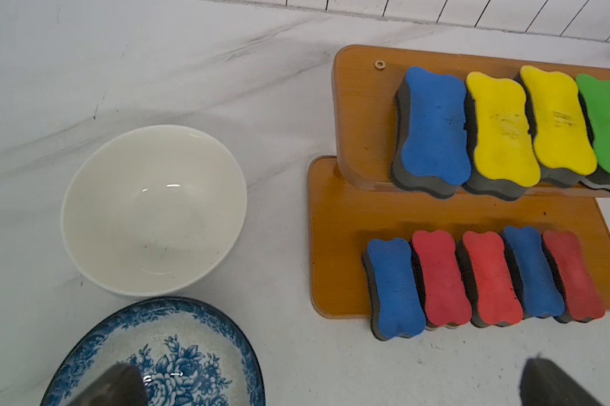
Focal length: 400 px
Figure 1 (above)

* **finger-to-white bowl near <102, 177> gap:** 249 millimetres
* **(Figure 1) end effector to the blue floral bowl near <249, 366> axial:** 95 millimetres
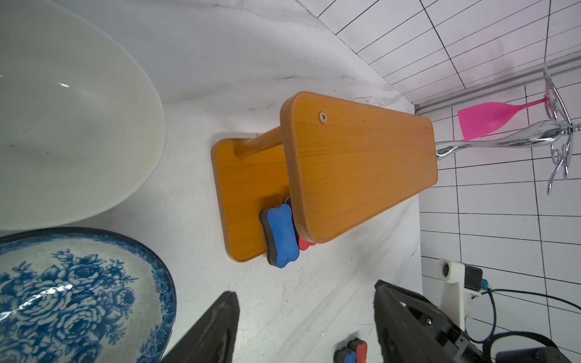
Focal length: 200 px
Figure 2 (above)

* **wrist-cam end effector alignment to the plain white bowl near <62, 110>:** left by 190 millimetres, then up by 63 millimetres
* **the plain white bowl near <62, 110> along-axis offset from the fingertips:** 108 millimetres
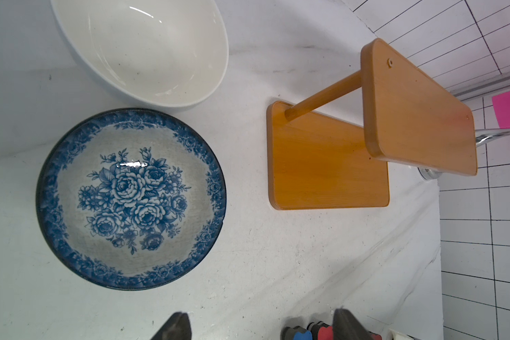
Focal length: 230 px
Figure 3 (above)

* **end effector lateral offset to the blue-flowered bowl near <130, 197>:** left by 106 millimetres
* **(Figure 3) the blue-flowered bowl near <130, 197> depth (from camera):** 197 millimetres
